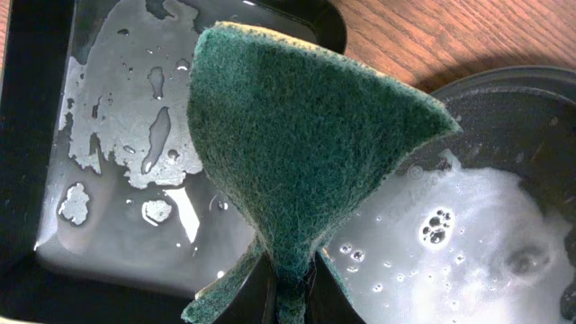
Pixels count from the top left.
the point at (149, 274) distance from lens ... 0.249 m.
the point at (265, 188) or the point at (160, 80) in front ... The point at (265, 188).
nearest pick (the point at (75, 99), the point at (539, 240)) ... The point at (75, 99).
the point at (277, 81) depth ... 0.076 m.
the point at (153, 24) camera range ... 0.204 m.
